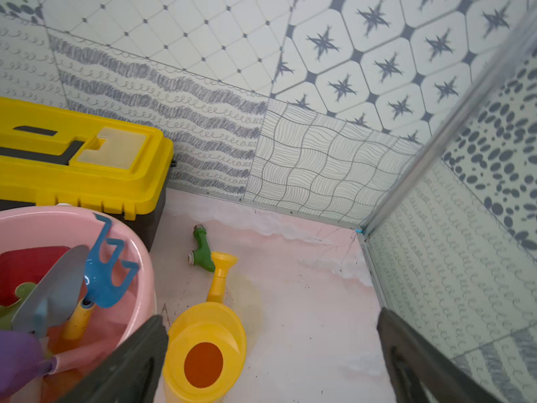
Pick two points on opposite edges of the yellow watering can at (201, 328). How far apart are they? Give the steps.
True size: about 8.8 cm
Edge pixels: (172, 324), (245, 335)
Apparent size = sqrt((245 - 172)^2 + (335 - 324)^2) = 74 px
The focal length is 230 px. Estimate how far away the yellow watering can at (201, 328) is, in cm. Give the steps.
Depth = focal length * true size / apparent size = 230 * 8.8 / 74 = 27.4 cm
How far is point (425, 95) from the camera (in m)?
0.47
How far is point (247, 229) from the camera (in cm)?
55.5
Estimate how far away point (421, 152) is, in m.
0.55
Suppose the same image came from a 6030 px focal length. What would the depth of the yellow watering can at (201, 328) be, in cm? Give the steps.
Depth = focal length * true size / apparent size = 6030 * 8.8 / 74 = 717.1 cm
